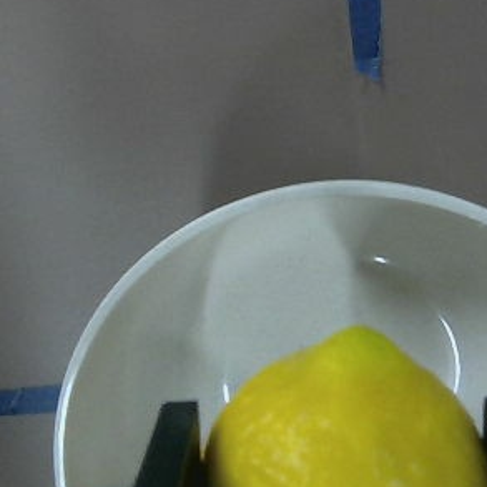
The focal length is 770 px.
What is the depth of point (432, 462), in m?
0.136
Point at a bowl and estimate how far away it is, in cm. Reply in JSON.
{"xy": [288, 265], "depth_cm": 25.3}
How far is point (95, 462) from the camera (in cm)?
21.1
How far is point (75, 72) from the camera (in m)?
0.255
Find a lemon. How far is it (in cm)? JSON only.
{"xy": [343, 452], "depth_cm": 13.5}
